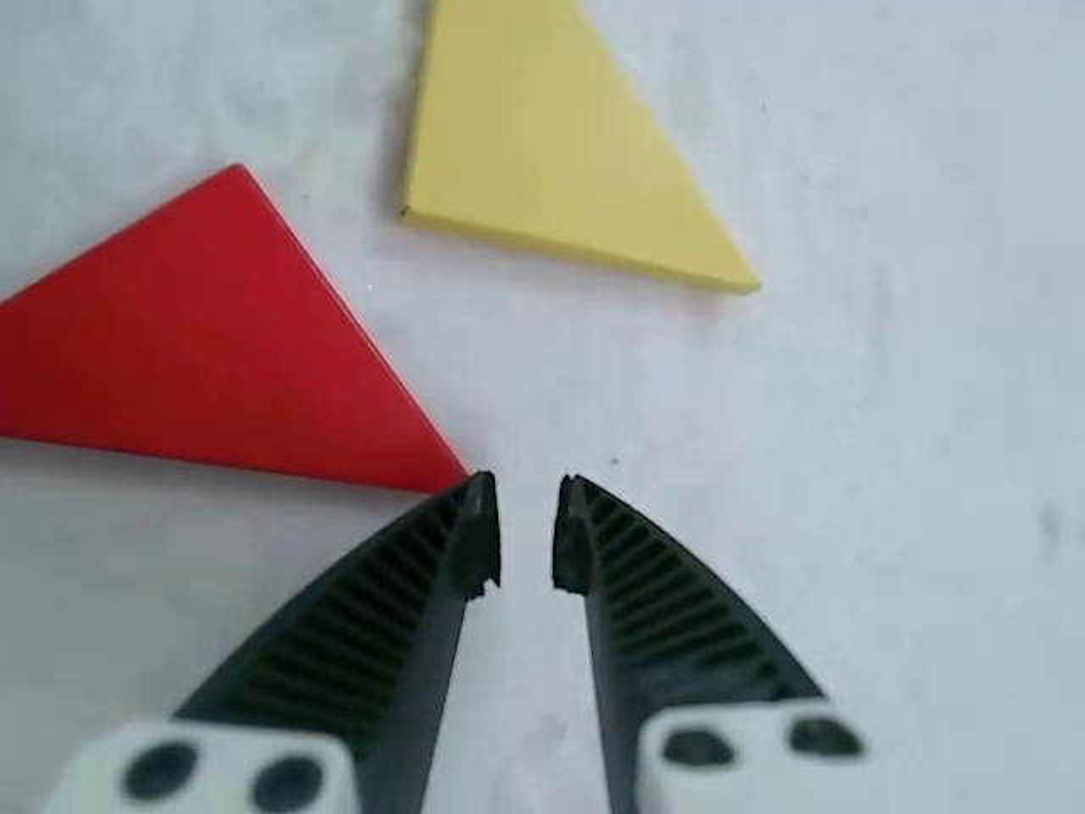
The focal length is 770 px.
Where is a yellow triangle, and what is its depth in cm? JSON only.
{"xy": [543, 153], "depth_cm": 13.9}
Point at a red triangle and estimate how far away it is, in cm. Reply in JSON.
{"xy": [205, 340], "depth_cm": 12.4}
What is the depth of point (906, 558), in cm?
16.8
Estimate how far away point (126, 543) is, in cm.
13.0
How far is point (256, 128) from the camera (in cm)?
13.6
